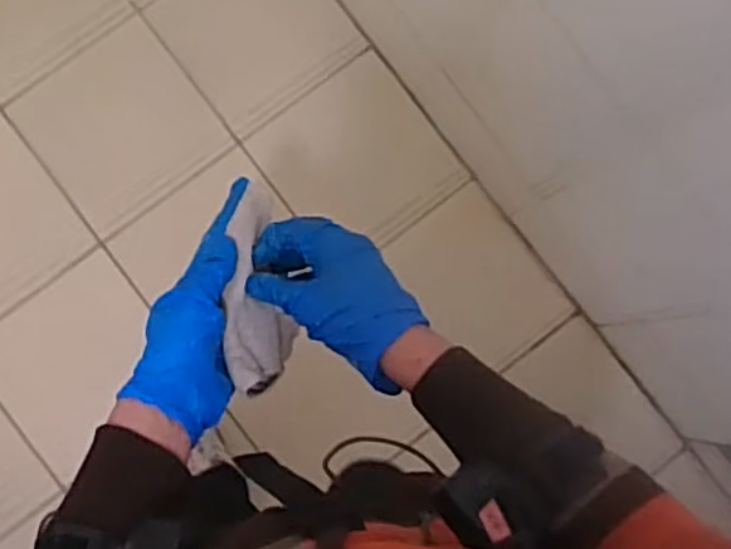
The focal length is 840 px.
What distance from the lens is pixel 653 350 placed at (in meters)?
1.564

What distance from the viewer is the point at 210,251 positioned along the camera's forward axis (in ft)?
1.912

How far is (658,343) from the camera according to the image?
5.064 feet

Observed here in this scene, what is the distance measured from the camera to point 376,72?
1619mm

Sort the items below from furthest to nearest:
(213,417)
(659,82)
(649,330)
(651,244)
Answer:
1. (649,330)
2. (651,244)
3. (659,82)
4. (213,417)

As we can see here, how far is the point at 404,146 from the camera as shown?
165.4 cm

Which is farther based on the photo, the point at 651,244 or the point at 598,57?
the point at 651,244

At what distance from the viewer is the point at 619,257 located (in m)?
1.459

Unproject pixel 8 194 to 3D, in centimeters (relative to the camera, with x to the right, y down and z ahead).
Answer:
(-67.3, -15.2, 150.9)

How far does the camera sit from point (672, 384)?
157.9cm

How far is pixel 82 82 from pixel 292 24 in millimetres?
422

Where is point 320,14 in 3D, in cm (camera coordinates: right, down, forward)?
(-9.0, -50.1, 162.4)

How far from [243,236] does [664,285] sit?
1013mm

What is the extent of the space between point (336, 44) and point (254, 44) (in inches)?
6.25

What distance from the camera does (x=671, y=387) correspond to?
1.581 metres

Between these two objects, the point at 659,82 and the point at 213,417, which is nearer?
the point at 213,417

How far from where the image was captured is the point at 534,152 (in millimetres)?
1426

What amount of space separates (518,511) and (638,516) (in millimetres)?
63

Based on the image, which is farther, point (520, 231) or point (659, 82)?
point (520, 231)

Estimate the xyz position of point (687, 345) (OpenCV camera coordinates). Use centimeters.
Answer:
(53.3, 12.0, 148.7)

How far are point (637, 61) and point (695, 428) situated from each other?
79.2cm

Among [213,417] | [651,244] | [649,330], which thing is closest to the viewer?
[213,417]

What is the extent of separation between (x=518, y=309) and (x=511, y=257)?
11.0 cm
